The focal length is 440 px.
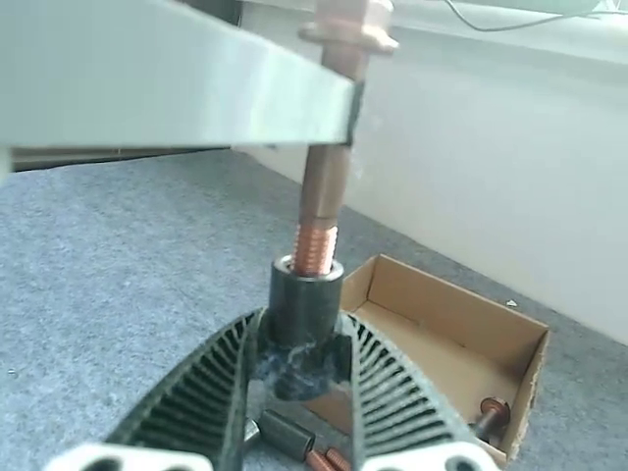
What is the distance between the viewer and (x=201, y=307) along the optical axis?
38.8 centimetres

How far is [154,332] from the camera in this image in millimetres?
351

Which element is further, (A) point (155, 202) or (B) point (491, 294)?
(A) point (155, 202)

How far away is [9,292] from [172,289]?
0.419 feet

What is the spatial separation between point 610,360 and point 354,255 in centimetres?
26.5

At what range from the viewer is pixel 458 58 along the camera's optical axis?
1.549 feet

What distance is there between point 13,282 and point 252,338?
0.371m

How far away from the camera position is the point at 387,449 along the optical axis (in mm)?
76

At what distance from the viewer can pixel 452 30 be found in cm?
44.5

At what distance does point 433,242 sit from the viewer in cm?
54.4

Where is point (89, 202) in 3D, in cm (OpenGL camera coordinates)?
(-28.5, 4.0, -53.6)

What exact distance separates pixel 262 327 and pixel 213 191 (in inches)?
21.26

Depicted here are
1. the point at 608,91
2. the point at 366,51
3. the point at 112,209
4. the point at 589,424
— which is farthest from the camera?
the point at 112,209

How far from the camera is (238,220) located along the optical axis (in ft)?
1.816

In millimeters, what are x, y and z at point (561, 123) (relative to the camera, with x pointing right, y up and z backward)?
(221, 106, -416)

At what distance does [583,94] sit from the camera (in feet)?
1.306

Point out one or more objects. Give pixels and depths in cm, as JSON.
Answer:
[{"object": "spare sleeve", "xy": [286, 430], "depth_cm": 26.9}, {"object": "dark sleeve", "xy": [306, 309], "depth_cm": 10.3}]

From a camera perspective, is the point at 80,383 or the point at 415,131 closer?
the point at 80,383
